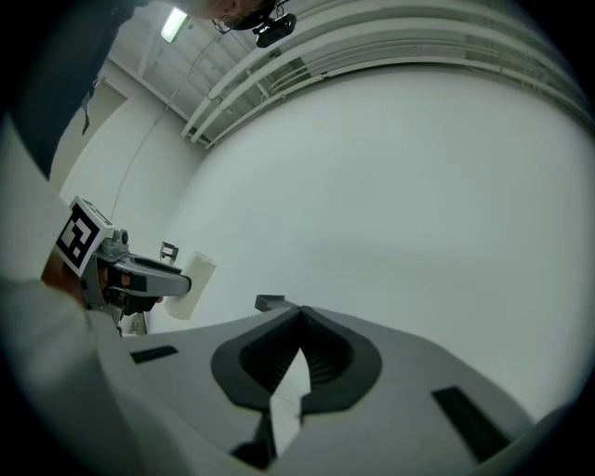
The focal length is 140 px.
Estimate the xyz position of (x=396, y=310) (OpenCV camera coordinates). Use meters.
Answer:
(0.156, 0.118, 0.185)

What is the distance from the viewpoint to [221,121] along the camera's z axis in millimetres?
1566

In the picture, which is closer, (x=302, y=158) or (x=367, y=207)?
(x=367, y=207)

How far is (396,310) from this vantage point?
0.608ft

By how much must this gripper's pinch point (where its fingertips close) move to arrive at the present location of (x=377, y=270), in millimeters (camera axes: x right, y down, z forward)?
(144, 4, 120)

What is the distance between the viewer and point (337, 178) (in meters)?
0.353

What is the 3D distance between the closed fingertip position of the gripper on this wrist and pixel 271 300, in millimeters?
153

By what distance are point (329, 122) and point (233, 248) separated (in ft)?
2.114

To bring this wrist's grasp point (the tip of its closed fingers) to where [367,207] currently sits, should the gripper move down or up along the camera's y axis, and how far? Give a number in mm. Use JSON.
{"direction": "up", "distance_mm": 118}

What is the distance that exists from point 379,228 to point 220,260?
1.668ft

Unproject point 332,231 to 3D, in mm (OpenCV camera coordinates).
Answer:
(71, -15, 302)

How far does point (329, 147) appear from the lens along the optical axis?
0.423 meters

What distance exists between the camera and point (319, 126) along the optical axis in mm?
512

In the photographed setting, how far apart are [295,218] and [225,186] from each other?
1.985ft

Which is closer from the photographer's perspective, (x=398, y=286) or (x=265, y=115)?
(x=398, y=286)

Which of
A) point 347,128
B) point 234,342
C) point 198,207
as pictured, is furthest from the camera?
point 198,207

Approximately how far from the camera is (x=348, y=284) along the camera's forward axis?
0.242 metres

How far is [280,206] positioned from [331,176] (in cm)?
17.5

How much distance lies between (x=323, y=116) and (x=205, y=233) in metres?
0.812

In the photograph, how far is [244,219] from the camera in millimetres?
486

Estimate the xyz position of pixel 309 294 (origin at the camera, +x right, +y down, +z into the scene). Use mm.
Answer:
(18, 114, 272)

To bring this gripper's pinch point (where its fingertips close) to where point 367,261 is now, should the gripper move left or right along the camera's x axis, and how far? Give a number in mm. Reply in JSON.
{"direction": "right", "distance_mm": 131}

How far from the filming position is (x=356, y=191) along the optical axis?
30.9 centimetres

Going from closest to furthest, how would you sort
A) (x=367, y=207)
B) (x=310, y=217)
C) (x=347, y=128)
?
(x=367, y=207), (x=310, y=217), (x=347, y=128)

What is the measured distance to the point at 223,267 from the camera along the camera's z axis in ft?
1.476

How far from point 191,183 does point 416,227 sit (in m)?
2.180

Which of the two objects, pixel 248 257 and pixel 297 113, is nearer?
pixel 248 257
